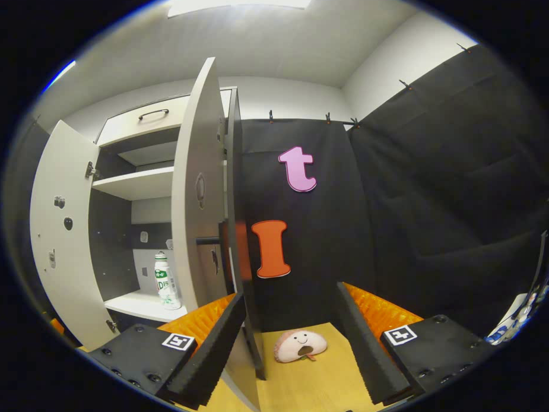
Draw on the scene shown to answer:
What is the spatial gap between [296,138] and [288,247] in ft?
2.259

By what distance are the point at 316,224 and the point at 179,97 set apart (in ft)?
2.856

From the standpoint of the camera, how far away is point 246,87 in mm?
1580

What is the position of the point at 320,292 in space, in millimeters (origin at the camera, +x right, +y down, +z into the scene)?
(231, 508, 868)

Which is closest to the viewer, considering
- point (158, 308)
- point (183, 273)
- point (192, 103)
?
point (183, 273)

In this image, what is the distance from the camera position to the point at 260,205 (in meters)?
0.924

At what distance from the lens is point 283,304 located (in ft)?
2.808

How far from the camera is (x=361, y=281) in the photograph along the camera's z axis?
869mm

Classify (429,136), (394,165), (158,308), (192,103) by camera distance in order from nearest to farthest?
1. (192,103)
2. (158,308)
3. (429,136)
4. (394,165)

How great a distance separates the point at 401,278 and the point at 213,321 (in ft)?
3.183

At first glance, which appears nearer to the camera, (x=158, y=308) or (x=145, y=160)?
(x=158, y=308)

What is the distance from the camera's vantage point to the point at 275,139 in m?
1.025

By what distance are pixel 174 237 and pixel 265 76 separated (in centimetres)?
224.8

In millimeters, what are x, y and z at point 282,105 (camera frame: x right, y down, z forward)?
(62, -1091, 1603)

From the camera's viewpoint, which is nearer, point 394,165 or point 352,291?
point 352,291

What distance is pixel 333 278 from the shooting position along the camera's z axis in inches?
34.64

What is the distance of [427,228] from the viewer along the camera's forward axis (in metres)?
0.634

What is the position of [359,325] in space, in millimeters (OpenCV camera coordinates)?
(46, 74, 77)

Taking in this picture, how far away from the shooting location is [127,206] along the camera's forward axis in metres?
0.659

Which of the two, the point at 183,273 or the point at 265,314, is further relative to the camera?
the point at 265,314

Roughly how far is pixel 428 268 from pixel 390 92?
1580 mm

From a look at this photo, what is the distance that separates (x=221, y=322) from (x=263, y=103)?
1906mm

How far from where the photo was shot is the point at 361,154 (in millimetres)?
991
